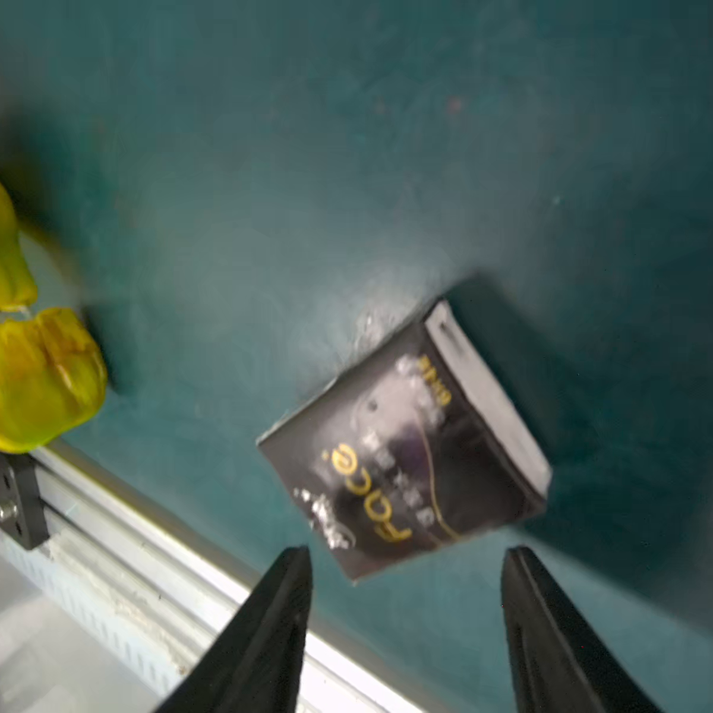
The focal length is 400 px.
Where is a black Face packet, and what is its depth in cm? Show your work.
Position in the image: (410, 461)
Edge pixels: (349, 368), (460, 540)
Size in pixels = √((460 - 349)² + (540 - 368)²) = 205 px
Actual size ≈ 4.4 cm
Depth = focal length × actual size / size in pixels = 400 × 4.4 / 205 = 8.6 cm
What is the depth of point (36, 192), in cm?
15.9
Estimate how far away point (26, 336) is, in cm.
14.6
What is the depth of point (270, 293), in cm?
12.2
